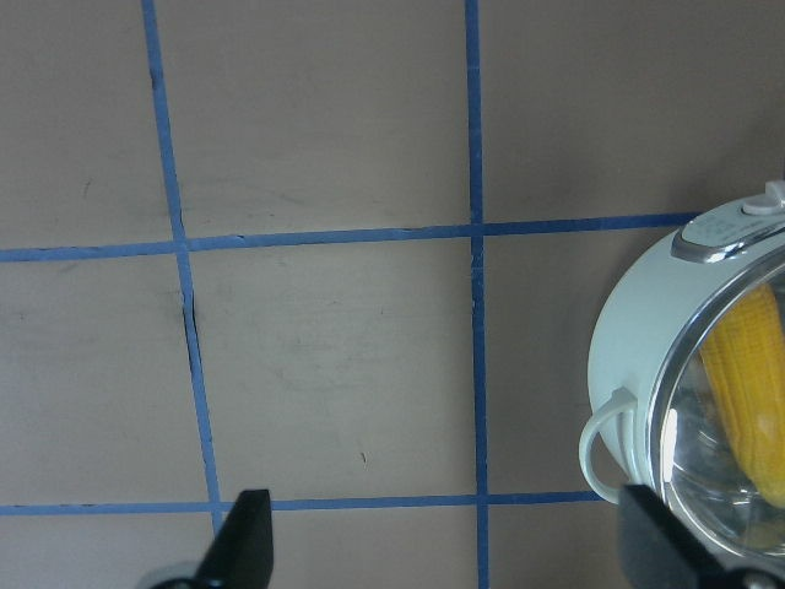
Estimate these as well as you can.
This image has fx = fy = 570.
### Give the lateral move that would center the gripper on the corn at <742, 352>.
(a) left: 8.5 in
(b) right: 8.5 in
(b)

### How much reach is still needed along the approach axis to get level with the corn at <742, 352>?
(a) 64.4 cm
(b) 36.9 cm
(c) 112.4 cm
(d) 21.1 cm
(d)

